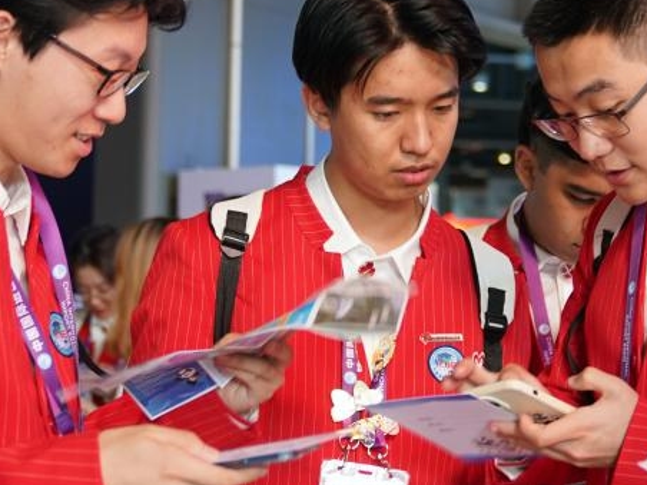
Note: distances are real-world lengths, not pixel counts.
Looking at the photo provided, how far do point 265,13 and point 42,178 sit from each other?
170 centimetres

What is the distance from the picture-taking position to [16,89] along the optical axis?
84.8 inches

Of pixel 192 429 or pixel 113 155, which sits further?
pixel 113 155

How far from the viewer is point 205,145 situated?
330 inches

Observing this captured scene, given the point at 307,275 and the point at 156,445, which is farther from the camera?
the point at 307,275

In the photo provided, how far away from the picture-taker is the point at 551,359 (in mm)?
2625

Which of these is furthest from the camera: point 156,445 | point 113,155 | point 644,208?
point 113,155

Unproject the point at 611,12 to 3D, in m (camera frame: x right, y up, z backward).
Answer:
(0.43, 0.35, -2.30)

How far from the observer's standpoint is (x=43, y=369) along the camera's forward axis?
2142 mm

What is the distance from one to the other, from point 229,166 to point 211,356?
6334mm

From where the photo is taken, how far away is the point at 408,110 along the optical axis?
2.52 m

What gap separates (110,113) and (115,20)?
13 cm

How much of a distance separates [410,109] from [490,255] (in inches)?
11.7

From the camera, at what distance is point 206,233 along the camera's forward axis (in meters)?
2.53

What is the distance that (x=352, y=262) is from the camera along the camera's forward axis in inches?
100

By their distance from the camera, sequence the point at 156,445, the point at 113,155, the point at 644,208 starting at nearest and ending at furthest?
the point at 156,445 < the point at 644,208 < the point at 113,155

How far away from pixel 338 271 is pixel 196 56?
19.2 ft

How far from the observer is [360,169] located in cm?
253

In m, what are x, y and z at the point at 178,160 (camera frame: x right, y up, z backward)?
(-0.75, 0.43, -8.22)

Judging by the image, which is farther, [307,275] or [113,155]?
[113,155]

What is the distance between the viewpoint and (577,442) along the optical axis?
2.05m

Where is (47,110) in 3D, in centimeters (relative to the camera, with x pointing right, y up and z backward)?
(-37, 18, -216)

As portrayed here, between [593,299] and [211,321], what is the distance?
604mm
